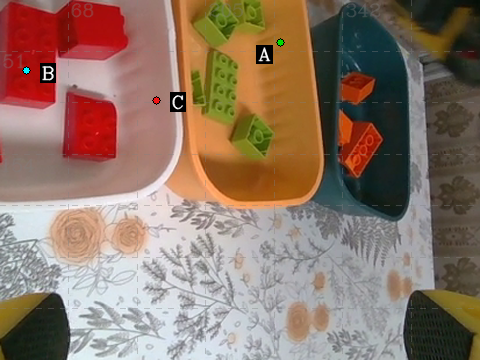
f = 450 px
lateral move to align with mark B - Left by 13 centimeters.
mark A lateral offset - Right by 5 centimeters.
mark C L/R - Left.
